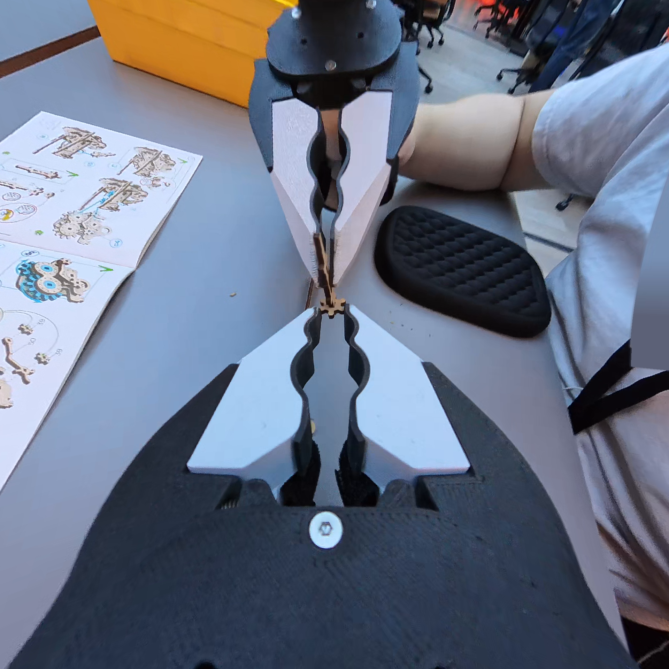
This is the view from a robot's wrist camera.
Query: Range to the spot at <243, 254>?
Result: It's 23.6 centimetres away.
Query: does the spot at <95, 94> sit further than 65 centimetres away from the lens
(Y/N)
Result: N
Query: Which is more close to camera, the spot at <326, 305> or the spot at <454, 13>?
Result: The spot at <326, 305>.
Query: How far off is the spot at <324, 266> from whoever took this picture?
Result: Looks like 13.3 centimetres.
